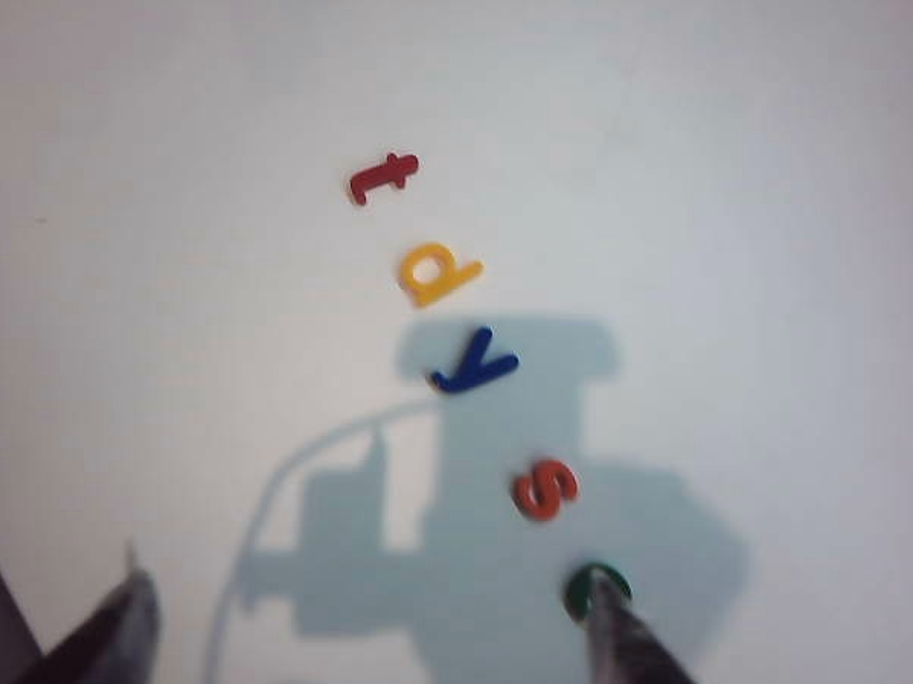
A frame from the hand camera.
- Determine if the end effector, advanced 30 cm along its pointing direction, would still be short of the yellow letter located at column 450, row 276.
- No
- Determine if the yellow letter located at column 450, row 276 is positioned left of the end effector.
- No
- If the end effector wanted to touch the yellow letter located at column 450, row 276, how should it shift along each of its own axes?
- 1.2 cm right, then 5.3 cm down, then 19.6 cm forward
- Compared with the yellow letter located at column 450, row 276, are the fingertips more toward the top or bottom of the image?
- Bottom
